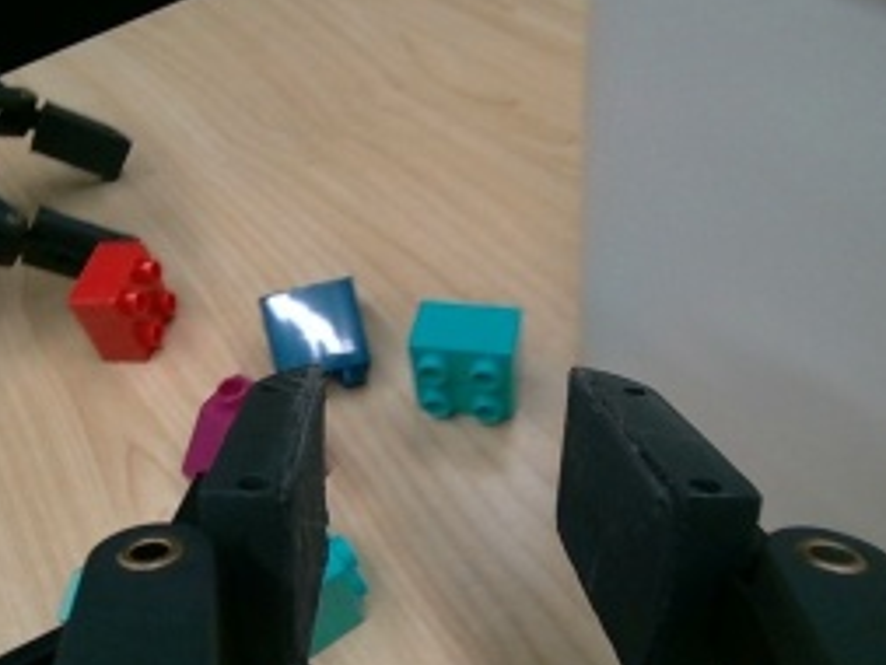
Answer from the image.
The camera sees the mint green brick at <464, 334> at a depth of 8.8in.
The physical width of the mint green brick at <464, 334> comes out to 1.2in.
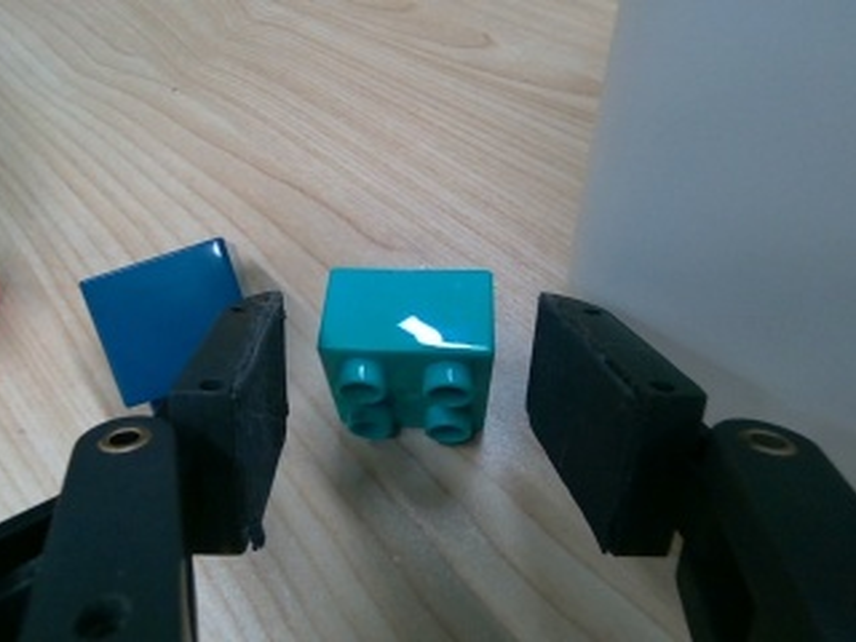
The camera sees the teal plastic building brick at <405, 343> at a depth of 4.1in.
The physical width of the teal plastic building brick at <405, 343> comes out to 1.2in.
